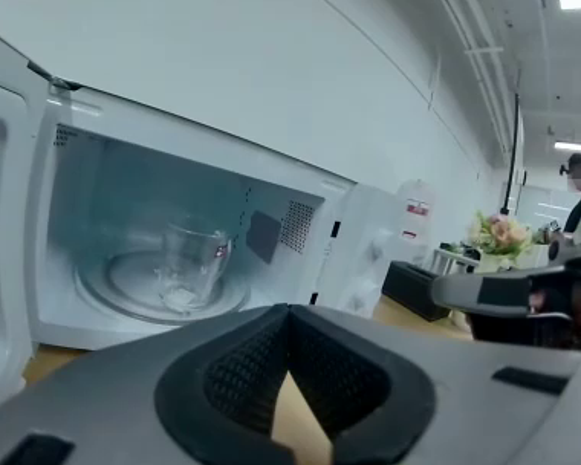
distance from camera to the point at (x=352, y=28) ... 110.6 centimetres
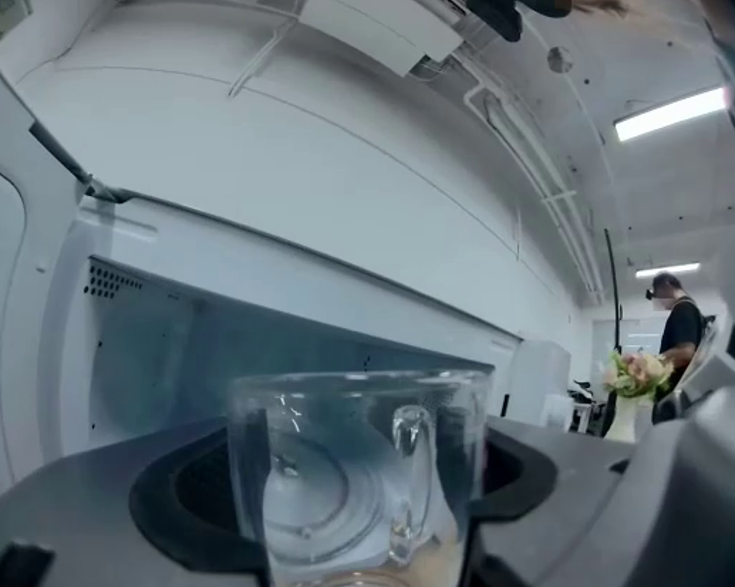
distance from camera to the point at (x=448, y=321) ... 14.5 centimetres
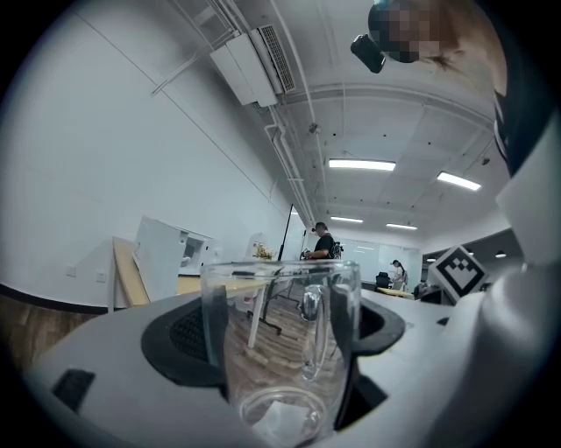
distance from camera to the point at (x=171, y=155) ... 102.0 centimetres
